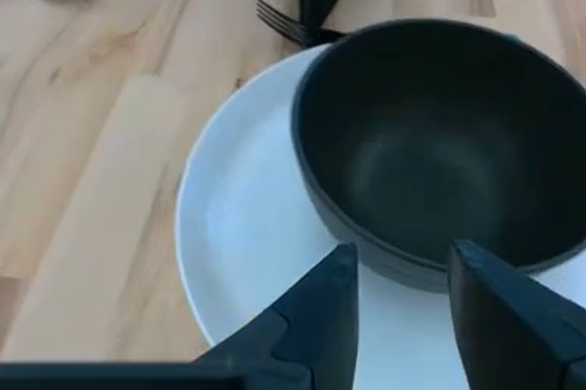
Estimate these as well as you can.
wrist-cam vertical offset from the tool axis to the fork	31 millimeters up
side offset from the fingertips to the fork	60 millimeters left
end effector lateral offset to the bowl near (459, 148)	50 millimeters right
